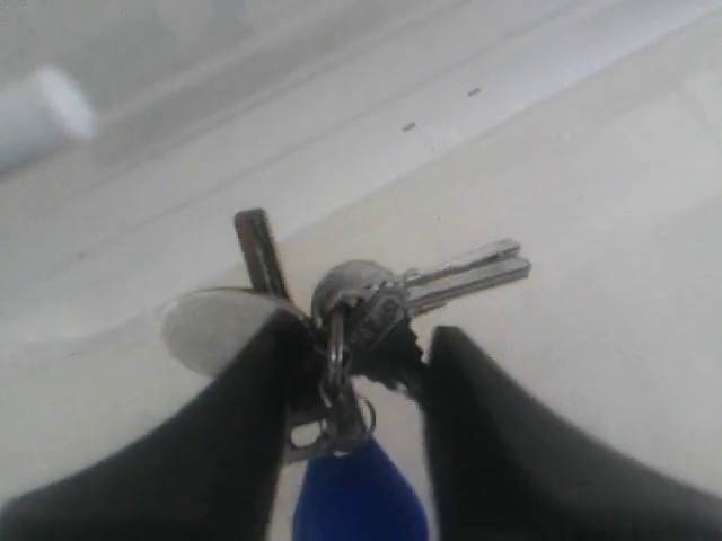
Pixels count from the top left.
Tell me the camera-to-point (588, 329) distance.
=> 21.4 cm
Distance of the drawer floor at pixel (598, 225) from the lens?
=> 22.0 cm
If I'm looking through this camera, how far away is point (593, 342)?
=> 21.3 cm
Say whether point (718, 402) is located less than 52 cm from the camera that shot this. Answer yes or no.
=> yes
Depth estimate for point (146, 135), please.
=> 23.6 cm
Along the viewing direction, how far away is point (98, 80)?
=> 24.0 cm
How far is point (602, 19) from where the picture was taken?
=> 23.1 cm
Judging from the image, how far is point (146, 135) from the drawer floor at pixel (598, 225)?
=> 18.9 cm
